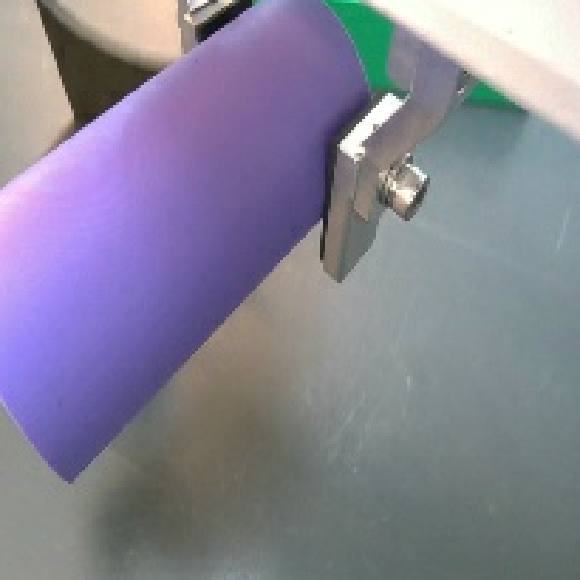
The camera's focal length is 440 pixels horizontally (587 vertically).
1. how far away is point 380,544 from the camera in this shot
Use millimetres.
About 188 millimetres
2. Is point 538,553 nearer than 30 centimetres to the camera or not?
Yes
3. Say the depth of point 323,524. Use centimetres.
About 19.0 centimetres
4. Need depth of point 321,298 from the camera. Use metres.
About 0.237 metres
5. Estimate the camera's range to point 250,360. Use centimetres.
About 22.0 centimetres
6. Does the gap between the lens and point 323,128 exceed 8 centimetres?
Yes
